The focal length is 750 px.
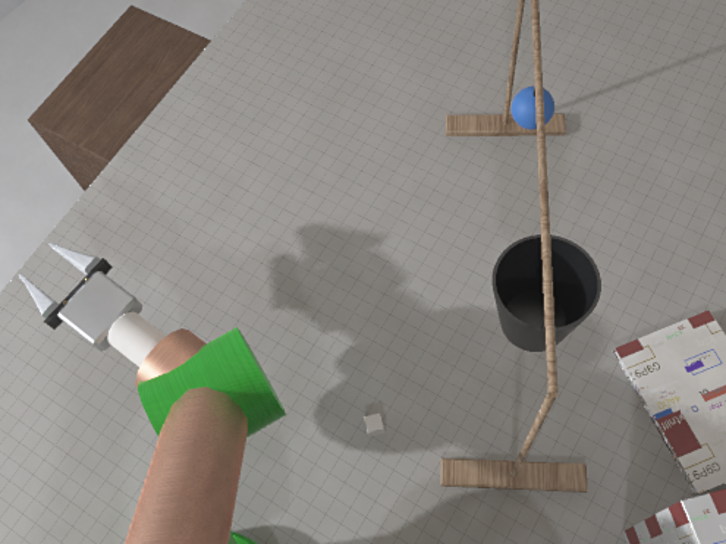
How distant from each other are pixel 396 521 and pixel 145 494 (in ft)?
1.04

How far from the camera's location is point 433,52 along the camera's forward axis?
43.77 inches

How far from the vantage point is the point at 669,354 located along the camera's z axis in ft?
2.86

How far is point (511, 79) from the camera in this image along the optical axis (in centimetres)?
94.9

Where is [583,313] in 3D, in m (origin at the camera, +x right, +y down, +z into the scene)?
(0.193, 0.036, 0.659)

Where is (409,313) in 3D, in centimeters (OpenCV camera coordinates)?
(5.8, 5.1, 93.6)

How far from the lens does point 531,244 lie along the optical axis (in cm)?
67.1

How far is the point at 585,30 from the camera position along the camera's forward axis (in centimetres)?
110.4

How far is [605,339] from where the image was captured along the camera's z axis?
0.90 m

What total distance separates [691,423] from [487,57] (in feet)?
1.89

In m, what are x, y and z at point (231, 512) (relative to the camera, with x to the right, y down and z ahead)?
(-0.112, 0.204, 0.630)

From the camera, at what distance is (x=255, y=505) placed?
2.790ft

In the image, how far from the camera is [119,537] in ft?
2.78

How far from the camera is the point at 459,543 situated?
2.668ft
